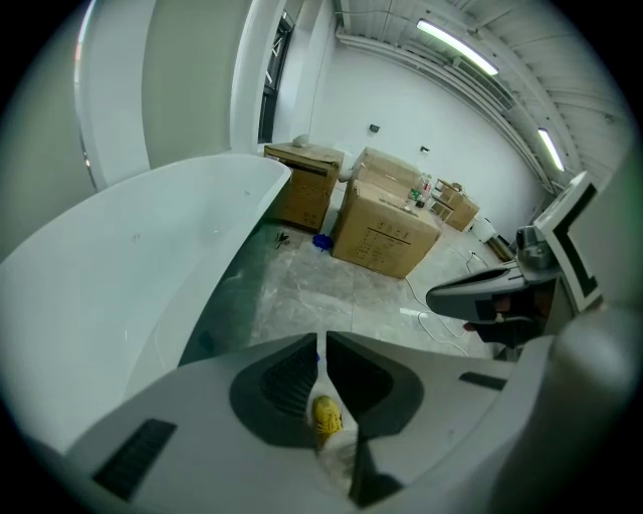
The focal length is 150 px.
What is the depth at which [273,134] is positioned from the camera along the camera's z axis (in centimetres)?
153.5

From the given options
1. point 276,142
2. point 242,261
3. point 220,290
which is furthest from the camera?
point 276,142

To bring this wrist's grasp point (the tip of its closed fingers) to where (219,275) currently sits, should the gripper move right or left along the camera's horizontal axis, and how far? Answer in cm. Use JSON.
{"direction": "left", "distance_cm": 10.5}

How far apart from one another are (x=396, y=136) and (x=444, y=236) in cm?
217.5

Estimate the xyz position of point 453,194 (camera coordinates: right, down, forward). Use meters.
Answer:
(2.388, -1.171, 2.116)

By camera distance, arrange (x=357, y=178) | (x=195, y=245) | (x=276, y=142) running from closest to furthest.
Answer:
(x=195, y=245) → (x=357, y=178) → (x=276, y=142)

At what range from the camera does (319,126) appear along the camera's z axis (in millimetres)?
2469

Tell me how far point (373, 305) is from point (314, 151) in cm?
116.9

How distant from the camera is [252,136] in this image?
92.1cm

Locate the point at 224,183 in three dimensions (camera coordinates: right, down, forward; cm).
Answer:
(-50.9, -39.9, 67.3)

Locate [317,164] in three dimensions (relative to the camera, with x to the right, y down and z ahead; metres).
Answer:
(-0.020, -0.550, 0.797)

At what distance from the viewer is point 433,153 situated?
2386mm

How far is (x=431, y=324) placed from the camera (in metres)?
0.85

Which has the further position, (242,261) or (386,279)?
(386,279)

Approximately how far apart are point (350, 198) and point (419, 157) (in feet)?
10.14

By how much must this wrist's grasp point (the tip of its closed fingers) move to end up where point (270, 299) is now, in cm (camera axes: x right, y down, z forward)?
(-26.3, 15.3, 62.1)

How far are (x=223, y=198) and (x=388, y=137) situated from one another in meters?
3.30

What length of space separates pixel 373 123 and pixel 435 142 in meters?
1.35

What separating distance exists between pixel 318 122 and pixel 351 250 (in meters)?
3.02

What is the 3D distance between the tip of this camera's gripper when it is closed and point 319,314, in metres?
0.67

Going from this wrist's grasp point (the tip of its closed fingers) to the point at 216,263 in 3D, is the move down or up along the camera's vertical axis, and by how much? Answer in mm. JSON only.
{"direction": "up", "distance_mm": 49}

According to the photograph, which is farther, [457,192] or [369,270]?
[457,192]

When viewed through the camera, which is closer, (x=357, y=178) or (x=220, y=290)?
(x=220, y=290)

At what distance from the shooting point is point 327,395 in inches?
19.61

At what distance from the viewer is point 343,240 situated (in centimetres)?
93.9

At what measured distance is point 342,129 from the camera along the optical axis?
2.46 metres

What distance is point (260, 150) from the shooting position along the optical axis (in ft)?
3.81
